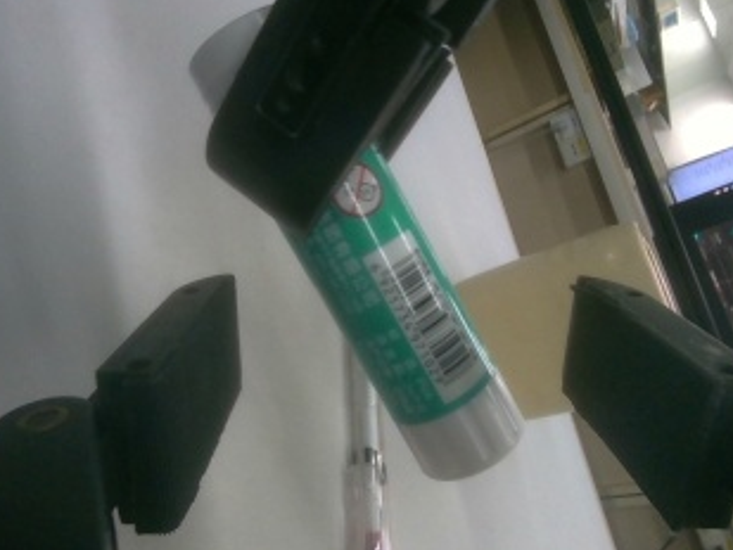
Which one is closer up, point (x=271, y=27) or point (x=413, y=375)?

Point (x=271, y=27), it seems.

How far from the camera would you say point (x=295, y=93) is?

The camera is 7.7cm from point (x=295, y=93).

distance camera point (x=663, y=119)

Approximately 384.5cm.

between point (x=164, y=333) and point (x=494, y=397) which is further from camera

The more distant is point (x=494, y=397).

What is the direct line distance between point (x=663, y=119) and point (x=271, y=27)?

Roughly 451.0cm.

